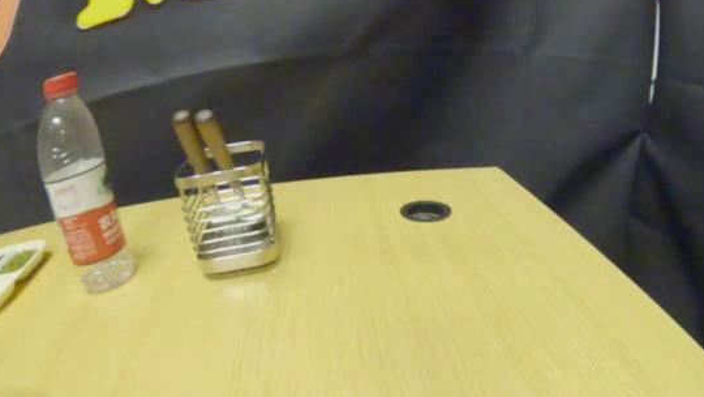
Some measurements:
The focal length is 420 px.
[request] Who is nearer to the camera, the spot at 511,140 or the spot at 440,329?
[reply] The spot at 440,329, it seems.
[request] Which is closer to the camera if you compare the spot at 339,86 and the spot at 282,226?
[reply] I'd say the spot at 282,226.
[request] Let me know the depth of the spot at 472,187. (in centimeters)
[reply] 55.6 cm or so.
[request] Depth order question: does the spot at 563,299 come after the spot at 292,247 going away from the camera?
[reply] No.
